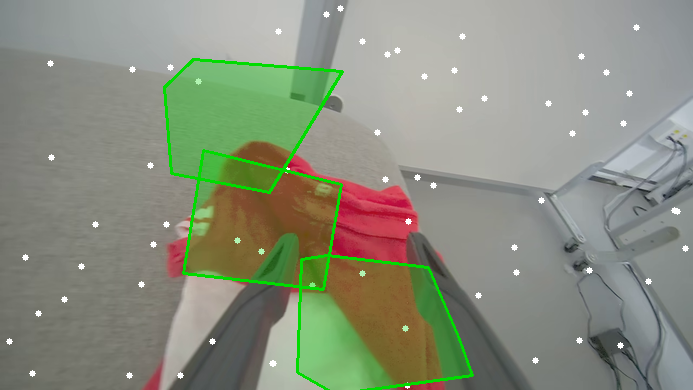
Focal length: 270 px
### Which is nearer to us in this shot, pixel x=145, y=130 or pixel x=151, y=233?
Of pixel x=151, y=233 and pixel x=145, y=130, the one nearer the lens is pixel x=151, y=233.

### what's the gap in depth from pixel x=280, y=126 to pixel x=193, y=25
How much farther pixel x=193, y=25 is than pixel x=280, y=126 from the camera: 62 millimetres.

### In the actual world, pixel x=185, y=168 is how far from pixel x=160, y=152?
The 3D distance between pixel x=185, y=168 and pixel x=160, y=152 comes to 28 millimetres.

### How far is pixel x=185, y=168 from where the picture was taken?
The depth of pixel x=185, y=168 is 241 millimetres.

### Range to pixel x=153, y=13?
The range from the camera to pixel x=153, y=13 is 362 millimetres.

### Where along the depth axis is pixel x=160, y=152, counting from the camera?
Along the camera's viewing axis, pixel x=160, y=152 is 241 millimetres out.

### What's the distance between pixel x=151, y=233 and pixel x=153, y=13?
The vector from pixel x=151, y=233 to pixel x=153, y=13 has a length of 353 millimetres.

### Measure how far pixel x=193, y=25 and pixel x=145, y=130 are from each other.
The vector from pixel x=193, y=25 to pixel x=145, y=130 has a length of 232 millimetres.

